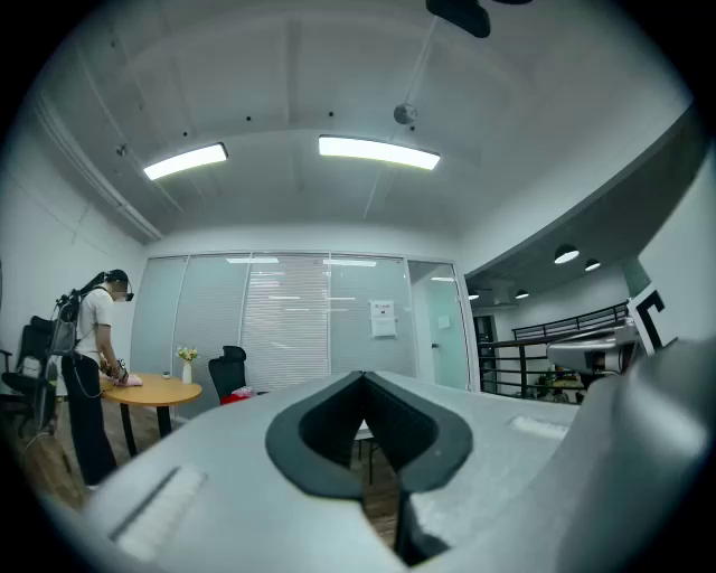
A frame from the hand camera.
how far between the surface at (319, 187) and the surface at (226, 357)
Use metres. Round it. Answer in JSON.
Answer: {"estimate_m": 2.6}
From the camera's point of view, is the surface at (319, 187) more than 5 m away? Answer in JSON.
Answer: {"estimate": false}
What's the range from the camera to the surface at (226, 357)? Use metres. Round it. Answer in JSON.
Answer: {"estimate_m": 1.3}
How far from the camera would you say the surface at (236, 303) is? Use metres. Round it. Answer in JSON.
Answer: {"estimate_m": 1.8}
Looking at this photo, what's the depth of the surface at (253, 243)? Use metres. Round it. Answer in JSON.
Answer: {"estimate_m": 2.1}
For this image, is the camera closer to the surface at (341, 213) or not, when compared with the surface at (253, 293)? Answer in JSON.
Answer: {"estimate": false}
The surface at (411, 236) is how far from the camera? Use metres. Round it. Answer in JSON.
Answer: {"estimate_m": 2.6}
